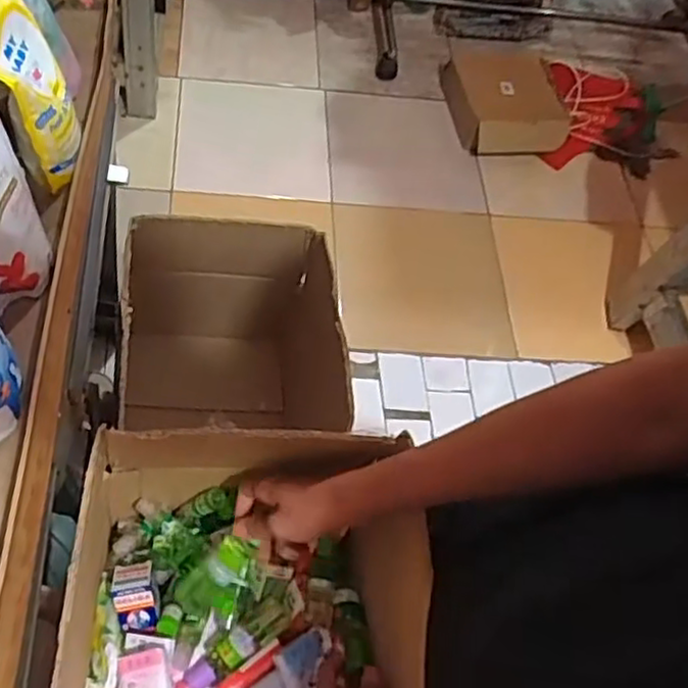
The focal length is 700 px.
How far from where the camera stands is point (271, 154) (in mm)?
1985

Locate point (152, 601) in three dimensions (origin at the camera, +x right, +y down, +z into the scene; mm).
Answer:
(-200, 260, 706)

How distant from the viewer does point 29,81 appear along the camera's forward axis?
563 mm

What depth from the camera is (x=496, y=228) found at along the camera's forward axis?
181.9 centimetres

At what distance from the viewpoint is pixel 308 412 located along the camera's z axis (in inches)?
48.75

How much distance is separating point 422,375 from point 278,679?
93.6 centimetres

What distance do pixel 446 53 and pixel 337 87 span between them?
17.28 inches

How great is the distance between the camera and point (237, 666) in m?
0.690

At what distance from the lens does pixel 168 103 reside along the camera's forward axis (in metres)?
1.715

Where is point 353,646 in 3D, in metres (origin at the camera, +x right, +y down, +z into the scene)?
(0.000, 0.273, 0.675)

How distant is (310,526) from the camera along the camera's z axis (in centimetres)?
61.7

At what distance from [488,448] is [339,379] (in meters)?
0.749

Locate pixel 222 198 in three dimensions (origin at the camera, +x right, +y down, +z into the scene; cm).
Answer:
(-30.7, -35.8, 165.6)

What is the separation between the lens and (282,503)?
62.6 centimetres

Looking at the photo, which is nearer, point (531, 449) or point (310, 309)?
point (531, 449)

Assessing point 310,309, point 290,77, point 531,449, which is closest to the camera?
point 531,449

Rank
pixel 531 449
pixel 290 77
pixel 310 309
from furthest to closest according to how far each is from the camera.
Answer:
pixel 290 77, pixel 310 309, pixel 531 449

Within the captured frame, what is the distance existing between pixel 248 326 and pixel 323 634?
59.9cm

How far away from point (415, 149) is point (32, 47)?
1.479 metres

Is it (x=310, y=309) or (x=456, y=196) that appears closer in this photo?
(x=310, y=309)

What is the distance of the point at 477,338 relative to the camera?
1907mm

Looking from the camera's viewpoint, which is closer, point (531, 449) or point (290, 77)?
point (531, 449)

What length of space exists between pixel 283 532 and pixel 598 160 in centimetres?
165.8
